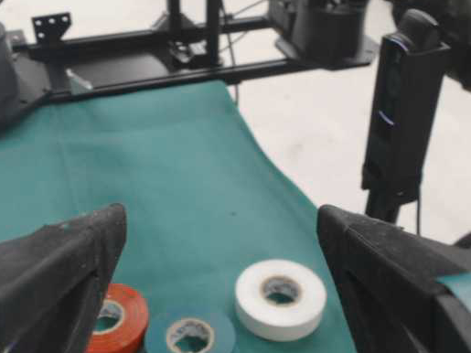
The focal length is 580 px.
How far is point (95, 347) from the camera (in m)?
0.45
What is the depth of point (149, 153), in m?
0.69
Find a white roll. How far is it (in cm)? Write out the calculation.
Position in the image: (281, 296)
Endpoints: (236, 300), (326, 300)
Size in pixels = 326 - 236 = 90 px
True size ~ 7.5 cm
Distance = focal length * true size / size in pixels = 580 * 7.5 / 90 = 48.3 cm
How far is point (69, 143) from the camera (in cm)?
70.1
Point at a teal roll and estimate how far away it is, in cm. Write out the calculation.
Position in the image: (189, 344)
Endpoints: (144, 346), (234, 346)
Size in pixels = 234 - 144 = 90 px
True size ~ 6.9 cm
Distance = focal length * true size / size in pixels = 580 * 6.9 / 90 = 44.5 cm
